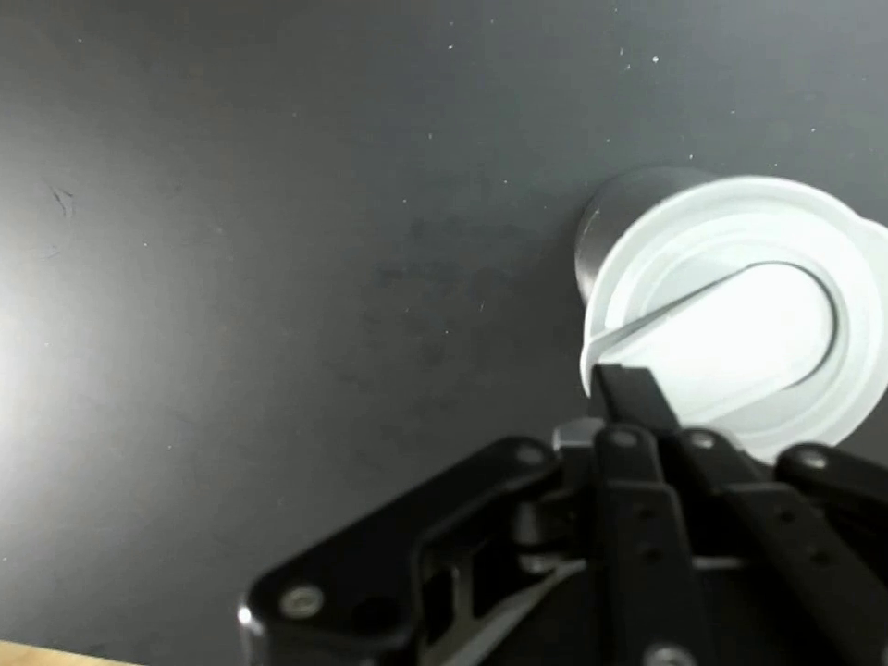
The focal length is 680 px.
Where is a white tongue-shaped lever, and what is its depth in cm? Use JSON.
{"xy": [745, 339], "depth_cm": 18.6}
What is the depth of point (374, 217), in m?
0.439
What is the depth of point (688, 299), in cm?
18.6
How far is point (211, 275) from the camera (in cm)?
46.2
